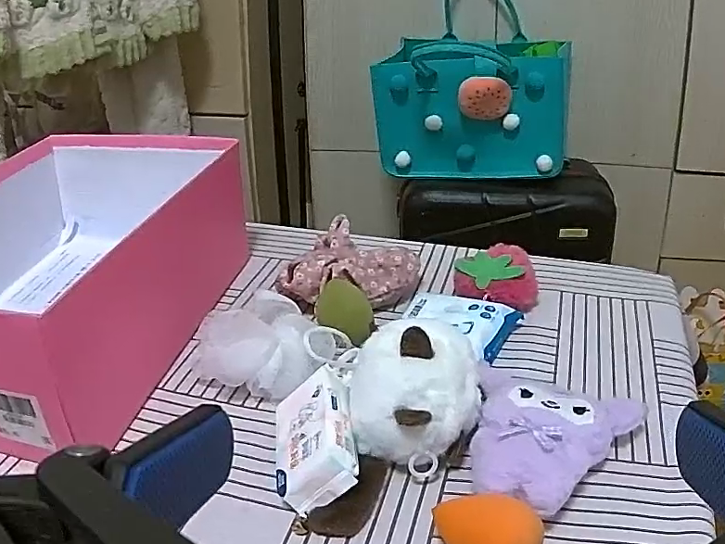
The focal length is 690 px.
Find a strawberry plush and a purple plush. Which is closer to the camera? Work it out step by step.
Strawberry plush: pixel (496, 276), depth ≈ 51.9 cm
Purple plush: pixel (538, 438), depth ≈ 34.3 cm
Compare the depths: 34.3 < 51.9
Closer: purple plush
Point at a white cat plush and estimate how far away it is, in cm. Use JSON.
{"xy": [413, 392], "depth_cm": 34.7}
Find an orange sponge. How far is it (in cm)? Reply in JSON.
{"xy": [491, 531], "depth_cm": 29.7}
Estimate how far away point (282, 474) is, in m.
0.34
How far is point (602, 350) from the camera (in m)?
0.49
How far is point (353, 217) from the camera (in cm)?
135.5
